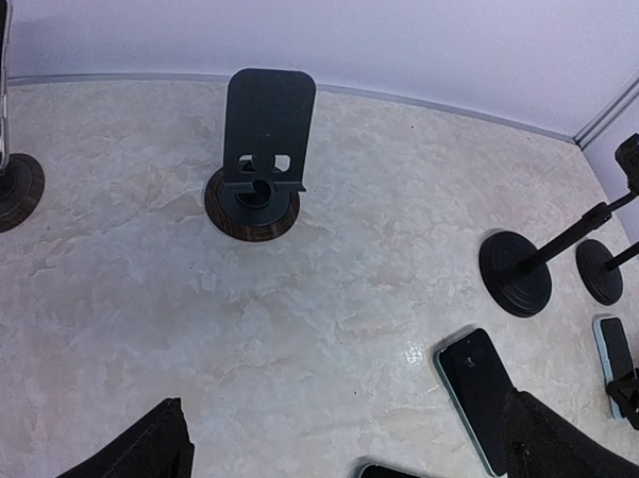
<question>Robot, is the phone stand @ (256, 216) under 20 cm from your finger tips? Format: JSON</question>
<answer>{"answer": false}</answer>
